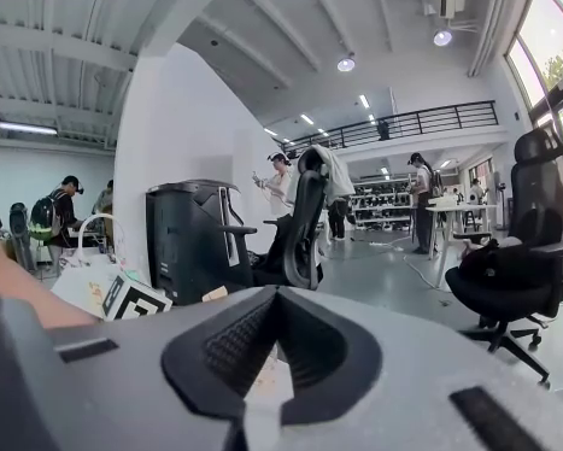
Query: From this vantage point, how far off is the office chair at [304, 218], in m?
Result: 0.947
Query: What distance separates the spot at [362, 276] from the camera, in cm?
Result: 211.2
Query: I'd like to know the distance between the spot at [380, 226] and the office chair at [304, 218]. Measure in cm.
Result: 525.5
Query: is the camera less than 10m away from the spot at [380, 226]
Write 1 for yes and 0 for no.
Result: 1
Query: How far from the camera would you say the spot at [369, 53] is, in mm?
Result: 3845
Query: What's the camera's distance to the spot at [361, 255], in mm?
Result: 3028
